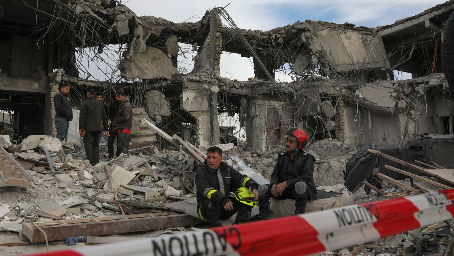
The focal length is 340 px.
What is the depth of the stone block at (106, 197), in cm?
566.0
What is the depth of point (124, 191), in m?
5.99
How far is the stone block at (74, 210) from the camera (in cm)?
513.3
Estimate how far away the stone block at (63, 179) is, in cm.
637.5
